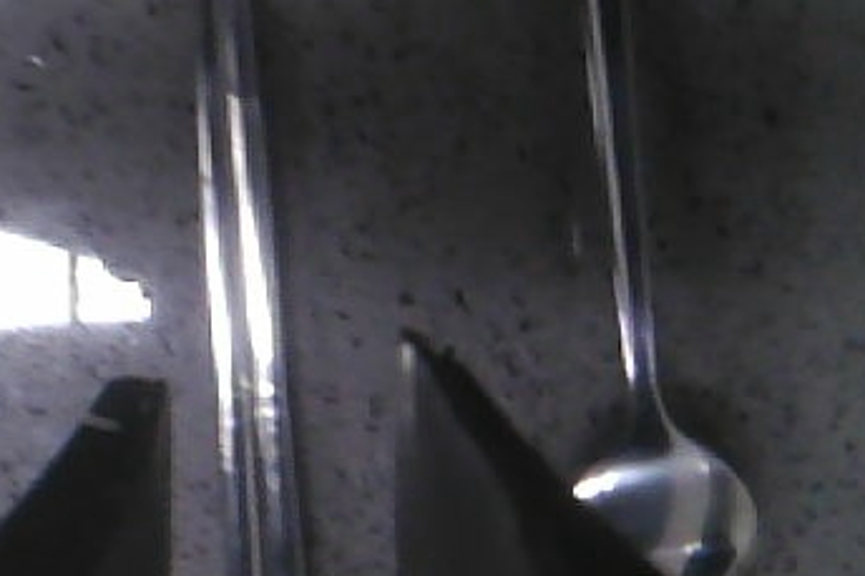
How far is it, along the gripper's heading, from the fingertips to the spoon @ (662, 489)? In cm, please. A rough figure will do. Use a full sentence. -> In the pointing direction, the distance still to close between the jaws and the spoon @ (662, 489) is 8 centimetres.
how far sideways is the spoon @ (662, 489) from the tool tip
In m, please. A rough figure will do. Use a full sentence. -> Compared with the fingertips, the spoon @ (662, 489) sits off to the side by 0.06 metres right.
